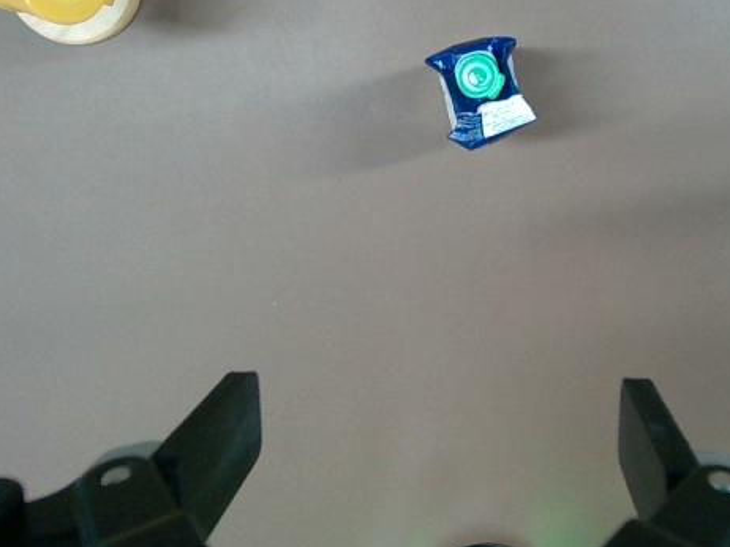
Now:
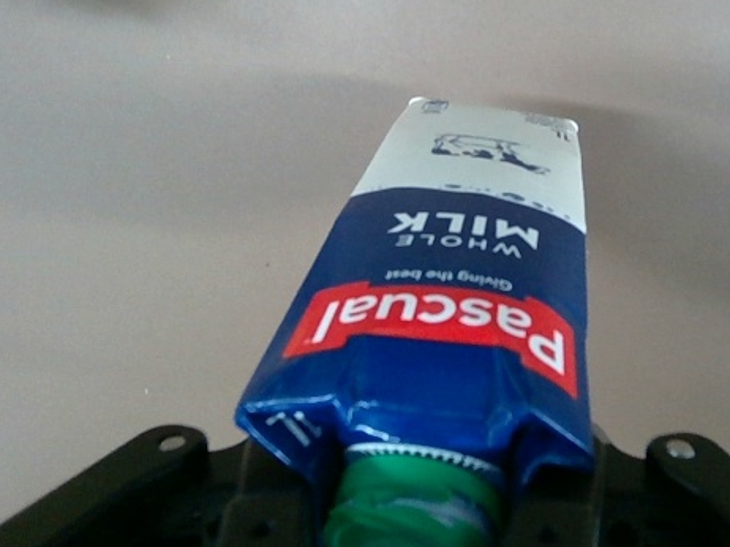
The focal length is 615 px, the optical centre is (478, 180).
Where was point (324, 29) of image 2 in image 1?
[340, 5]
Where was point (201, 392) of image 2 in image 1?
[313, 293]
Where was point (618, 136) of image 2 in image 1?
[547, 22]
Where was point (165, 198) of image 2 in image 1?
[258, 153]
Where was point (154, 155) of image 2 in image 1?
[245, 124]
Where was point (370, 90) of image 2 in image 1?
[379, 38]
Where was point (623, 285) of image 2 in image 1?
[582, 123]
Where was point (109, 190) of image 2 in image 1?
[219, 158]
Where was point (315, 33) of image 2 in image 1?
[334, 10]
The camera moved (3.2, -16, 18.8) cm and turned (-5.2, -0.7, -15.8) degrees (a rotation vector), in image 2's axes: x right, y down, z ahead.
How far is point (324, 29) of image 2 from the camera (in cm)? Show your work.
Same point in image 1: (340, 5)
Lens distortion: small
With the camera's turn undone = (340, 5) rotated by (5.2, 0.7, 15.8) degrees = (406, -87)
Parallax in y = -87 - 29 = -116 px
Pixels from centre = -87 - 180 = -267 px
Depth = (focal length * move down - pixels from centre * move ahead) / parallax = (615 * (-16) - (-267) * 18.8) / (-116) = (-9840 - (-5019.6)) / (-116) = -4820.4 / (-116) = 41.6 cm
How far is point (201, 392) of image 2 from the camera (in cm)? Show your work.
Same point in image 1: (313, 293)
Lens distortion: small
With the camera's turn undone = (313, 293) rotated by (5.2, 0.7, 15.8) degrees = (306, 189)
Parallax in y = 189 - 392 = -203 px
Pixels from centre = 189 - 180 = 9 px
Depth = (focal length * move down - pixels from centre * move ahead) / parallax = (615 * (-16) - 9 * 18.8) / (-203) = (-9840 - 169.2) / (-203) = -10009.2 / (-203) = 49.3 cm
